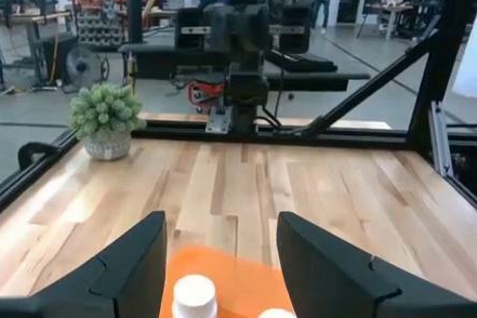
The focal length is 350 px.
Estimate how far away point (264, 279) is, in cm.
35.7
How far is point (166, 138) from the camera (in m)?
0.741
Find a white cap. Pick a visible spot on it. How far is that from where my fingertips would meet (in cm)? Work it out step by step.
Where the fingertips would meet: pixel (223, 226), depth ~ 11.0 cm
White cap: pixel (194, 288), depth ~ 29.7 cm
Ahead = object depth - fingertip depth = 29.7 - 11.0 = 18.7 cm
Right of the fingertips ~ -0.8 cm
Down from the fingertips ~ 8.5 cm
Total distance = sqrt(ahead**2 + right**2 + down**2) = sqrt(18.7**2 + (-0.8)**2 + 8.5**2) = 20.6 cm
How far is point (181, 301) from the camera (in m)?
0.286
